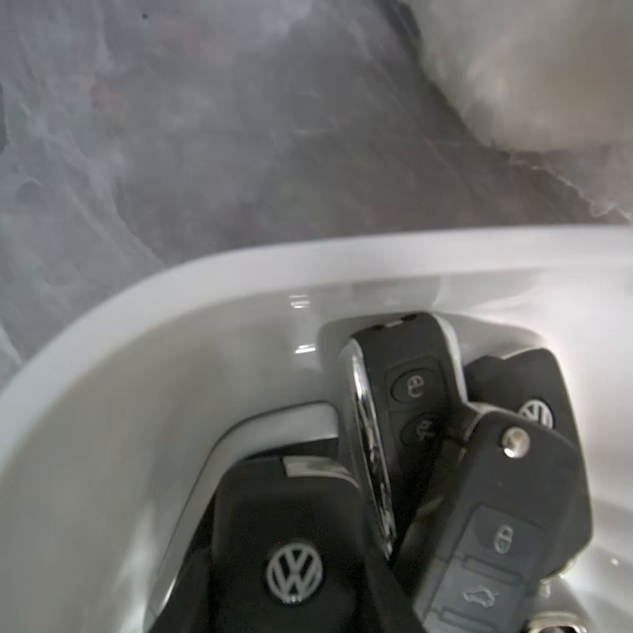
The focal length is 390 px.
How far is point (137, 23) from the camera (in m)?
0.110
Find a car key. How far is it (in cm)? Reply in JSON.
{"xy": [504, 484], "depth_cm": 10.0}
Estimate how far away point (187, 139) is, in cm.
11.3
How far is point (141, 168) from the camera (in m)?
0.112
